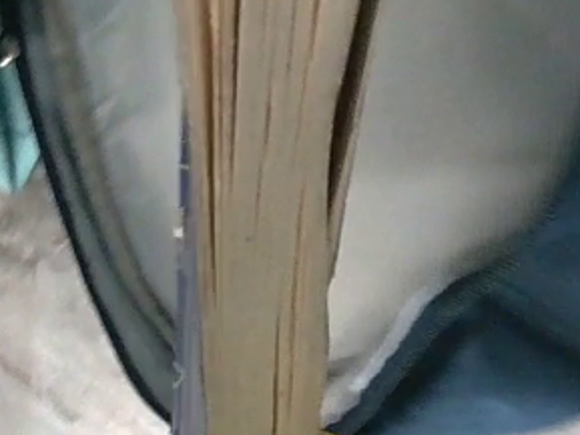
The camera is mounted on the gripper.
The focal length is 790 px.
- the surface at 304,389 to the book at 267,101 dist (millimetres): 27
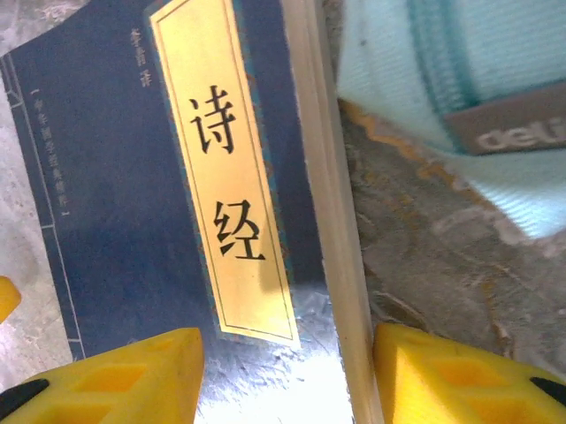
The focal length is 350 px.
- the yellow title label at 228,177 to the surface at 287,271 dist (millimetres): 28
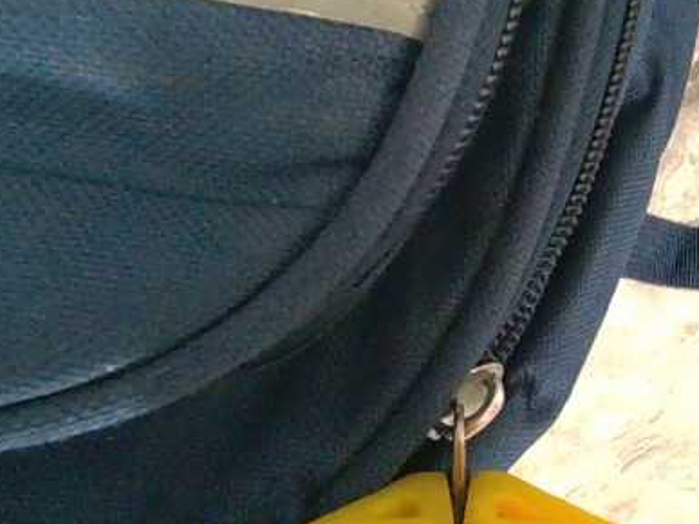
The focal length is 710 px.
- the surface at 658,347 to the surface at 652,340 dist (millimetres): 3
